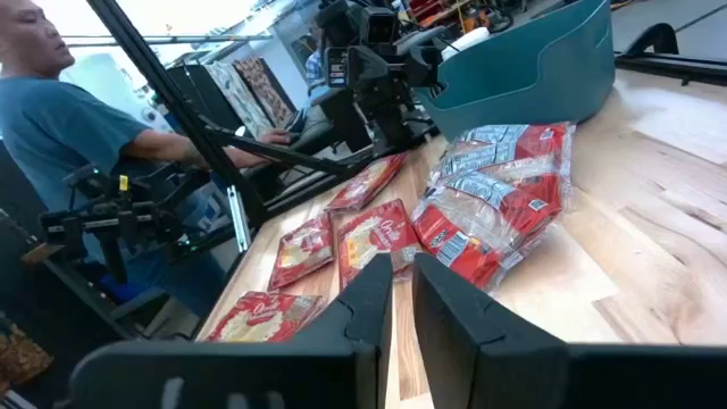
Behind the surface at (458, 152), at a greater camera distance, sits the surface at (14, 276), by 1836 mm.
Behind the surface at (176, 353), at a greater camera distance, sits the blue shirt at (68, 124), by 822 mm.
Behind the surface at (334, 185), at a greater camera distance, sits the surface at (287, 136), by 374 mm.
Behind the surface at (611, 32), at a greater camera distance, sits the surface at (227, 106), by 4264 mm.
The blue shirt at (68, 124) and the surface at (227, 106) sit about 4192 mm from each other.
